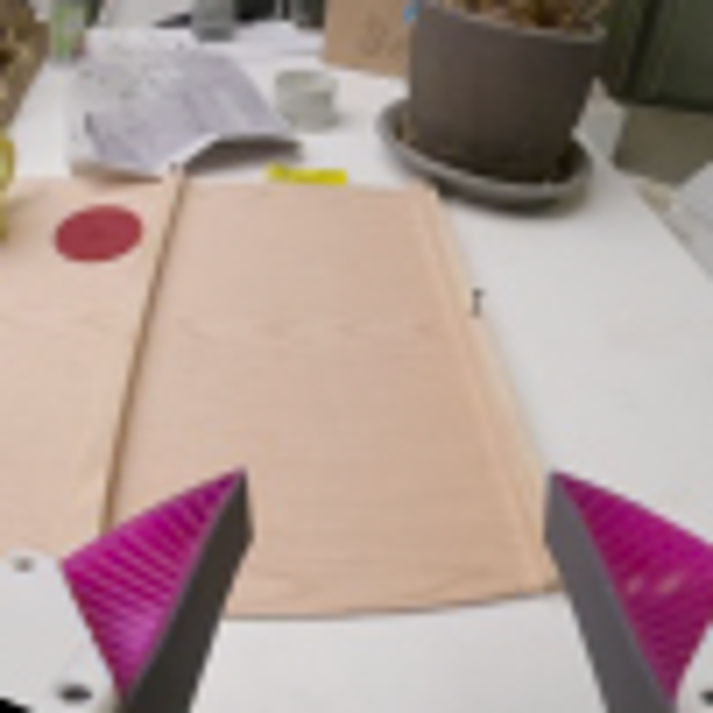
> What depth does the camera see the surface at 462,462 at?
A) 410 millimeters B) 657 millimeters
A) 410 millimeters
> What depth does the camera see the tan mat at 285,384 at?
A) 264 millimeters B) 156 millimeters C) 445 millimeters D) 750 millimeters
C) 445 millimeters
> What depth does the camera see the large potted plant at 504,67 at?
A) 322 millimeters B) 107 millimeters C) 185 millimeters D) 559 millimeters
D) 559 millimeters
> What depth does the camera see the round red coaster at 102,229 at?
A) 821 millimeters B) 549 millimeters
B) 549 millimeters
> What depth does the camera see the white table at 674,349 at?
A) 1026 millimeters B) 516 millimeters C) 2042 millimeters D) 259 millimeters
B) 516 millimeters
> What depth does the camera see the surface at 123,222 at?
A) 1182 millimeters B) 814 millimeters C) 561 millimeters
C) 561 millimeters
